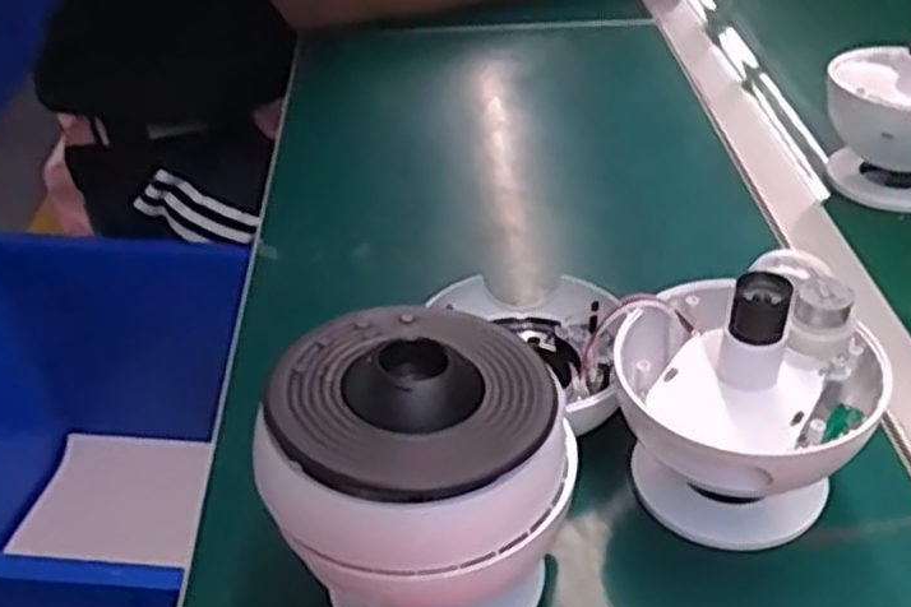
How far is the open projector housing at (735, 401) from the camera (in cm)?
43.2
